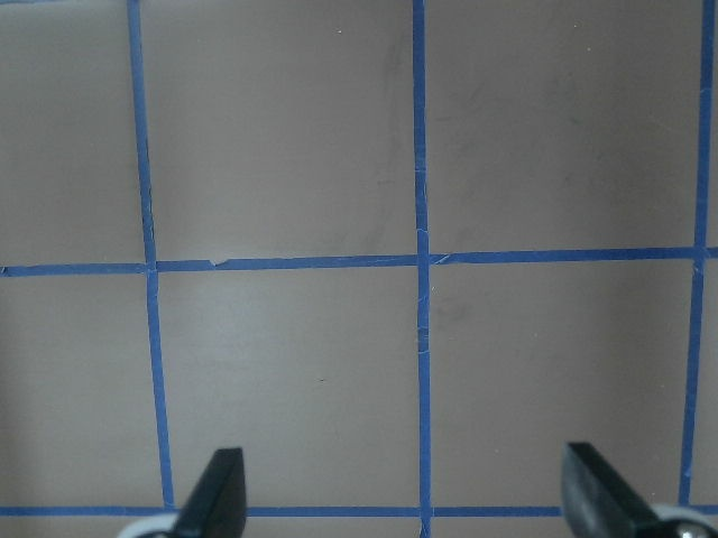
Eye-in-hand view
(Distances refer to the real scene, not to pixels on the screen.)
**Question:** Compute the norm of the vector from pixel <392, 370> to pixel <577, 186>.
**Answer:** 22.6 cm

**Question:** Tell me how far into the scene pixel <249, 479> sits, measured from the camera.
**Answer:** 49.3 cm

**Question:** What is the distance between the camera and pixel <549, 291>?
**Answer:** 45.6 cm

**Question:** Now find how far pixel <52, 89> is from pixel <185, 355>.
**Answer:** 26.3 cm

